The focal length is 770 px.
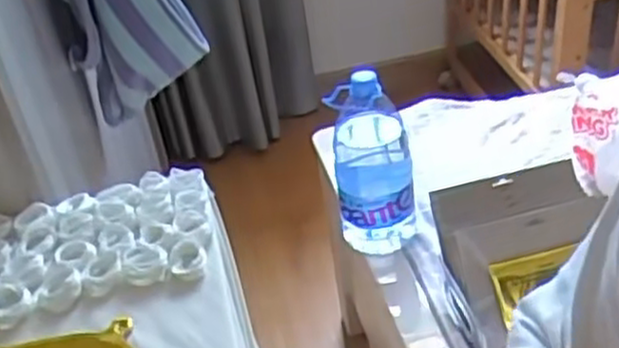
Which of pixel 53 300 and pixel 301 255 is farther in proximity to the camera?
pixel 301 255

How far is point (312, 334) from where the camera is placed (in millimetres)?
1499

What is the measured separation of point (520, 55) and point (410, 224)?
78.3 centimetres

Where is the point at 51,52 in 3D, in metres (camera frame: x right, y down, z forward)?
(-0.280, -0.133, 0.860)

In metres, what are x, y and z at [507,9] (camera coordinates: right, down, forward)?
(0.457, -0.381, 1.733)

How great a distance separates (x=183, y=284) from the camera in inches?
20.83

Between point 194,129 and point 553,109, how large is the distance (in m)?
1.00

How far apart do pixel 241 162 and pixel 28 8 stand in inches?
44.21

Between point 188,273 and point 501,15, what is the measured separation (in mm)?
1404

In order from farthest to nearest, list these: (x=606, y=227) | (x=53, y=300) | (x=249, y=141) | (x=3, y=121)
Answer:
(x=249, y=141)
(x=3, y=121)
(x=53, y=300)
(x=606, y=227)

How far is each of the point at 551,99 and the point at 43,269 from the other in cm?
94.2

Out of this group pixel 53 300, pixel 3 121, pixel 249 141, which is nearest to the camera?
pixel 53 300

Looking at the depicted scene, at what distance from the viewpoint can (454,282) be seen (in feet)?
2.93

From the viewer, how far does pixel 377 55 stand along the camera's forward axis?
2.15 meters

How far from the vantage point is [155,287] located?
0.53 m

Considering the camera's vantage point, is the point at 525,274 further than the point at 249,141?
No

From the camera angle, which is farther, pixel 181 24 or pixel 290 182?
pixel 290 182

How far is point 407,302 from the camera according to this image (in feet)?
3.55

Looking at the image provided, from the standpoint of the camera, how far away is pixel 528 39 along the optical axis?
67.06 inches

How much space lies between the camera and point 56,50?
0.88 m

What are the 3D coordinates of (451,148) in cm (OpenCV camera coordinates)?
(22.8, -4.0, 121.6)

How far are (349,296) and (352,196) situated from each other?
0.55 m

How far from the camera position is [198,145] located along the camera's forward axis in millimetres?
2009
